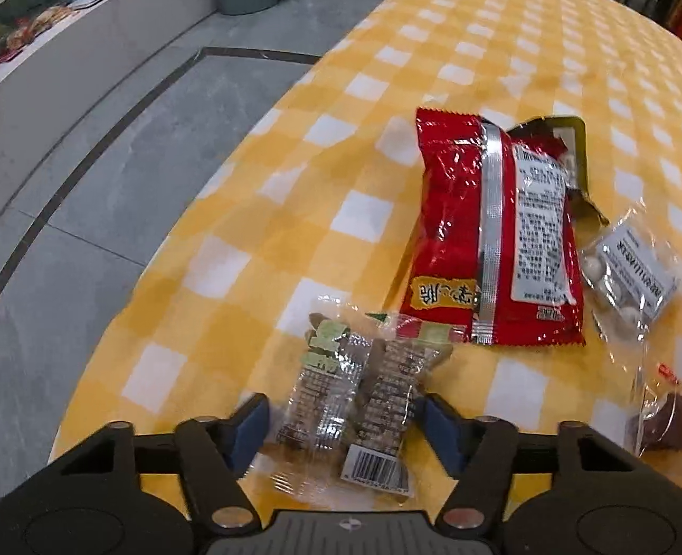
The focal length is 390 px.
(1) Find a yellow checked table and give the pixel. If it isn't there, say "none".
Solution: (295, 221)
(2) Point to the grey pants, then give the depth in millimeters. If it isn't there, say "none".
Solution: none
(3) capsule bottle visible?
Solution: No.
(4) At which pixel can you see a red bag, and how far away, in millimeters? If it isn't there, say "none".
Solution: (496, 231), 162 millimetres
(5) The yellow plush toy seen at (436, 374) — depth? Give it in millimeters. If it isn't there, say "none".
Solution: none
